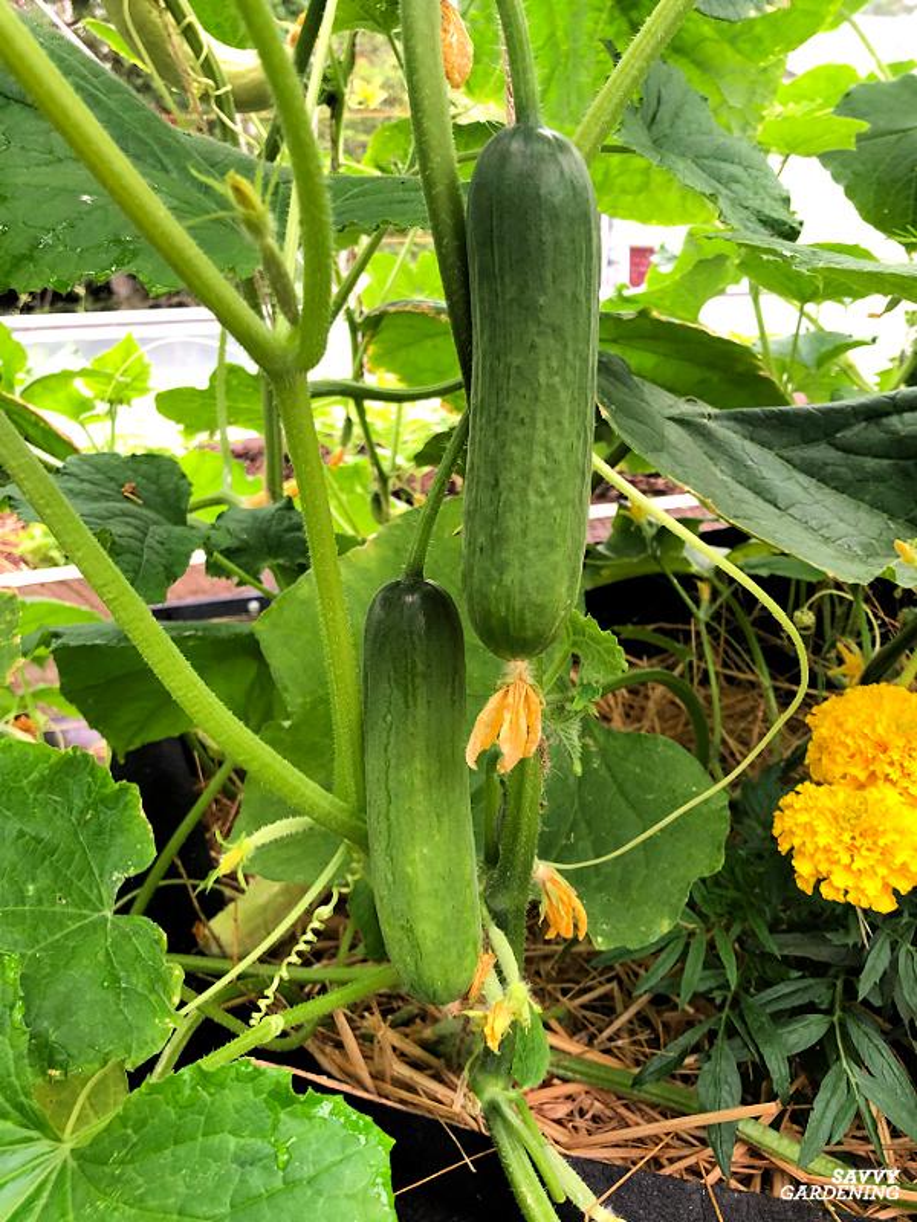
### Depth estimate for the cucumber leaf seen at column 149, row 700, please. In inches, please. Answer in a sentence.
The camera is 28 inches from the cucumber leaf seen at column 149, row 700.

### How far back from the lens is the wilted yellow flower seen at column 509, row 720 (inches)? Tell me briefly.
Looks like 18 inches.

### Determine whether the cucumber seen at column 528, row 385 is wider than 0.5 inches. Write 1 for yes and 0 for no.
1

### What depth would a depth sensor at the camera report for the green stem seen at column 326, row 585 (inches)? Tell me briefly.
Roughly 19 inches.

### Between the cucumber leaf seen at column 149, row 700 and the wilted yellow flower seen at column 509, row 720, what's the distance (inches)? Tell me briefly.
Roughly 12 inches in a straight line.

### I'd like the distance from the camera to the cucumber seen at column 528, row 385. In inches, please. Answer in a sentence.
It's 17 inches away.

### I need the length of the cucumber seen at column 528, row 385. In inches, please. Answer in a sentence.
That's around 6 inches.

